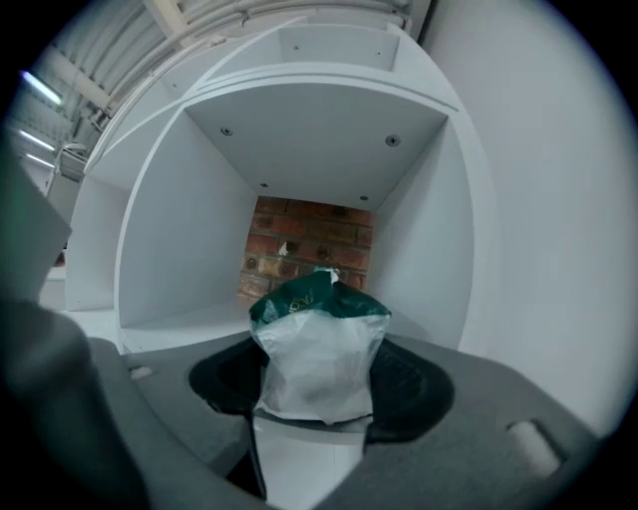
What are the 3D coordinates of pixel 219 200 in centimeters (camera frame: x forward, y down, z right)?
(20.0, -8.1, -15.3)

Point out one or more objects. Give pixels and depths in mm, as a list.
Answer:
- red brick wall (299, 239): 404 mm

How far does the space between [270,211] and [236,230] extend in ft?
0.56

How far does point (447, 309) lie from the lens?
0.08m

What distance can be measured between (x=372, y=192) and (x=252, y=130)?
0.657 ft

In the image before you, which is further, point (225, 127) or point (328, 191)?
point (328, 191)

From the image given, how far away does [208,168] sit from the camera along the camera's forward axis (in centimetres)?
16.0

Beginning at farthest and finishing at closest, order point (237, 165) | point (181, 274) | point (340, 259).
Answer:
point (340, 259) → point (237, 165) → point (181, 274)

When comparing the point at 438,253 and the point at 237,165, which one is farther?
the point at 237,165

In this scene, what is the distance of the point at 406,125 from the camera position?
0.334 ft

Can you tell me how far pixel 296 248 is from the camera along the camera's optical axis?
40.1cm

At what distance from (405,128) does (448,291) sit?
0.15 m

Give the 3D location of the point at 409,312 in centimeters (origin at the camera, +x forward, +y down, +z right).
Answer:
(13.3, 6.0, 9.1)

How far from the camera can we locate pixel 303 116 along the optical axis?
11.6cm

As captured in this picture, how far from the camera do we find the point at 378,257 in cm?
25.8

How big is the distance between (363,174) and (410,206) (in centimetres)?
8.3

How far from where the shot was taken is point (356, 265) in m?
0.39

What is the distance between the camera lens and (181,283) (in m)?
0.15
